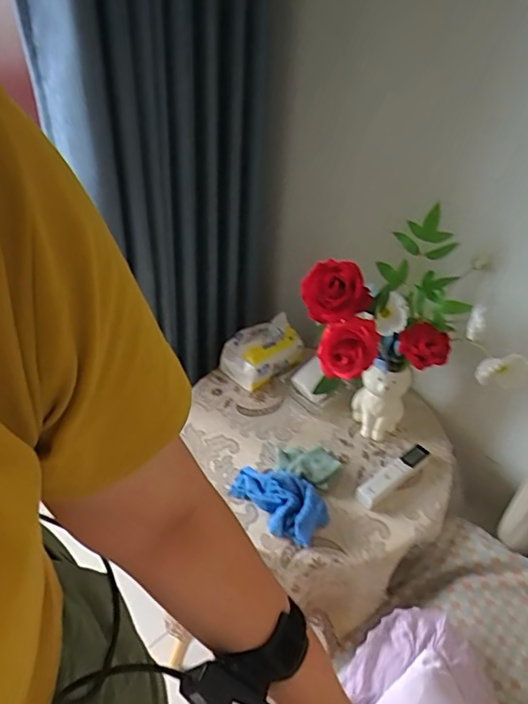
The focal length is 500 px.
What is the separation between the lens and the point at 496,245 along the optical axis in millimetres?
717

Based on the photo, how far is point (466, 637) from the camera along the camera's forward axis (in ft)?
2.176

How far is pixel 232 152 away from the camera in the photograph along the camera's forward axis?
0.820 meters

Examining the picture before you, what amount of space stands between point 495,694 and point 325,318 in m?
0.517

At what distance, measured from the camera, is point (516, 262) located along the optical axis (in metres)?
0.745

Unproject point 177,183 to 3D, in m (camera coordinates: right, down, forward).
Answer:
(-0.135, -0.263, 0.787)

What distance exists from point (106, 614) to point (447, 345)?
549mm

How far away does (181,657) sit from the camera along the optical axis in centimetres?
93.9

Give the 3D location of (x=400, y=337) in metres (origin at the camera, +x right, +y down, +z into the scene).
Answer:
(0.200, -0.021, 0.734)

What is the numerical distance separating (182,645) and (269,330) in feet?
2.008

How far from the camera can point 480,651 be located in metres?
0.653

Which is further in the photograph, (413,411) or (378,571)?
(413,411)

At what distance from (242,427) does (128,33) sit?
0.593m

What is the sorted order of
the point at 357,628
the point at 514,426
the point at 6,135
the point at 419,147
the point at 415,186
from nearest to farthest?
the point at 6,135 → the point at 419,147 → the point at 415,186 → the point at 357,628 → the point at 514,426

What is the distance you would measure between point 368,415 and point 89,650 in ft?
1.897

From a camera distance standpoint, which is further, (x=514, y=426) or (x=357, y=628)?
(x=514, y=426)

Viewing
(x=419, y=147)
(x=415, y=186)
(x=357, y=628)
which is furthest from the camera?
(x=357, y=628)

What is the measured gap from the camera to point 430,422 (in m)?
0.930

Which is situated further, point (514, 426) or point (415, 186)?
point (514, 426)

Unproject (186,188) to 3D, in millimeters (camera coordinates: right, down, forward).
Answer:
(-123, -260, 801)

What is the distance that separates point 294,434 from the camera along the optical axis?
87.4cm

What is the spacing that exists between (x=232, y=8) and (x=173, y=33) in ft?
0.304

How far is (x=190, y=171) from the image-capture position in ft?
2.611
